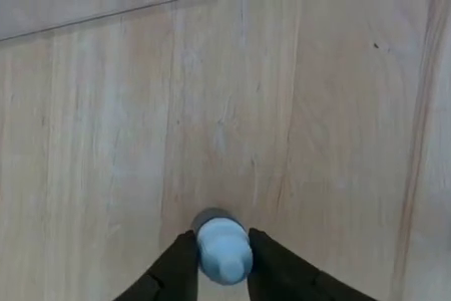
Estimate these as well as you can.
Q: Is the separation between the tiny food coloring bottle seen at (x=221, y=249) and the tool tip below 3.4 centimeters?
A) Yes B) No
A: A
